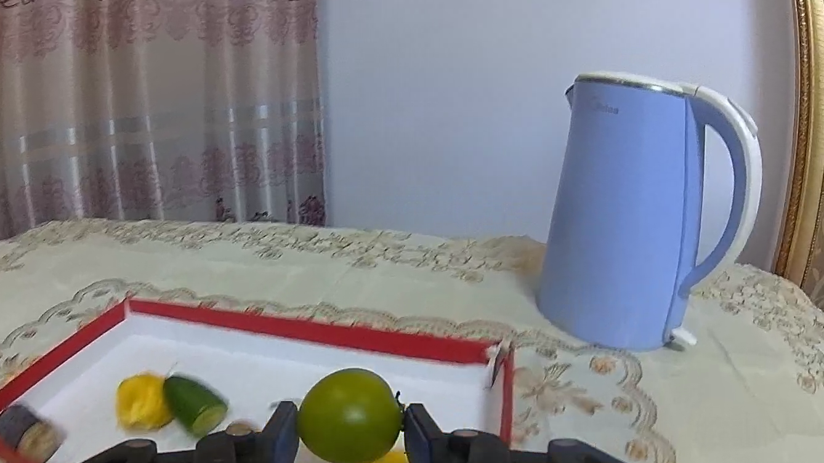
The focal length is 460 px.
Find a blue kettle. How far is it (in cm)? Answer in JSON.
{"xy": [622, 269], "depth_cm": 33.5}
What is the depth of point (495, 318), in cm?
40.7
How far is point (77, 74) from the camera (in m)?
0.811
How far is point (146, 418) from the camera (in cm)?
26.0
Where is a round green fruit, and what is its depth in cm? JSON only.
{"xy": [349, 420], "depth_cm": 13.2}
